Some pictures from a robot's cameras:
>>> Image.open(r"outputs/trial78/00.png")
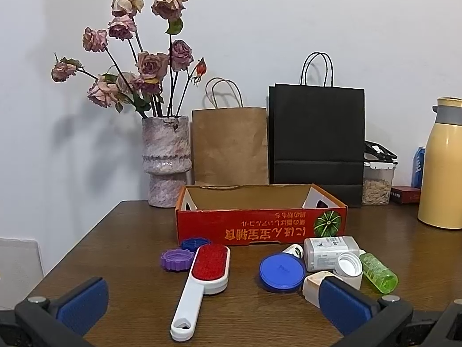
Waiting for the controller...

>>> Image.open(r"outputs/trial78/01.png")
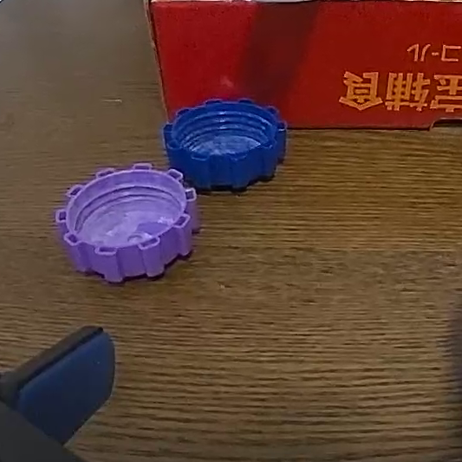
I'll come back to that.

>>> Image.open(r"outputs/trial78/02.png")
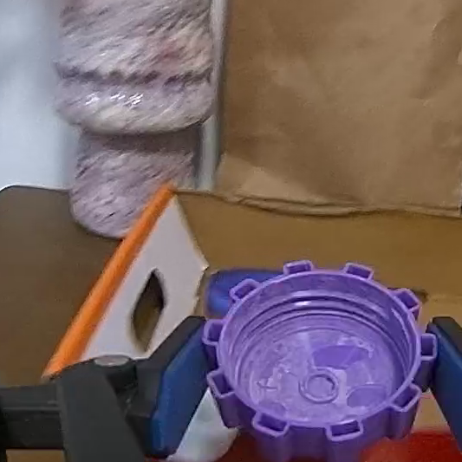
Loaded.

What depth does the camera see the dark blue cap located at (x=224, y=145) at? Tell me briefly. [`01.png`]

Maybe 11.1 in.

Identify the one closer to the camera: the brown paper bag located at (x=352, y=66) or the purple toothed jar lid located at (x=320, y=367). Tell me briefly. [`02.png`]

That's the purple toothed jar lid.

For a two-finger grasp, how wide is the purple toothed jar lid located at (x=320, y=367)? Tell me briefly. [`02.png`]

Roughly 1.9 in.

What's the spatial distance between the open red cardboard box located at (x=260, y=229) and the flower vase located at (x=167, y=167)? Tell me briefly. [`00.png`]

roughly 13.2 in

